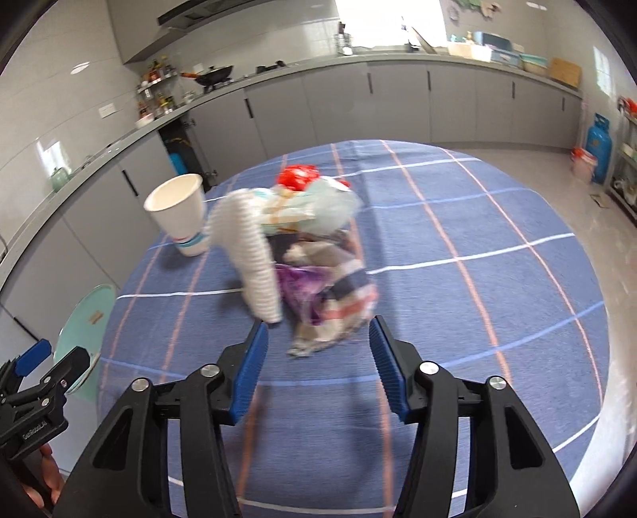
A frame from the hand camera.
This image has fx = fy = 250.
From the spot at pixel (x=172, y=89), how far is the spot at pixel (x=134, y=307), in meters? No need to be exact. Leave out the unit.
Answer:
2.39
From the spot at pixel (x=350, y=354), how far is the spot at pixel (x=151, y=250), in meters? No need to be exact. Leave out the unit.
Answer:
0.32
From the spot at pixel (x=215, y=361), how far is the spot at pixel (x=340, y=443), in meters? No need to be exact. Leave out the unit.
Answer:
0.12
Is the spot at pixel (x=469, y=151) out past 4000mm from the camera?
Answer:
No.
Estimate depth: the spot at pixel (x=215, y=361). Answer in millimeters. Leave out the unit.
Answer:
183
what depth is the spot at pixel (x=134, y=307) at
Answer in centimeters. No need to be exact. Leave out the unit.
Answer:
24
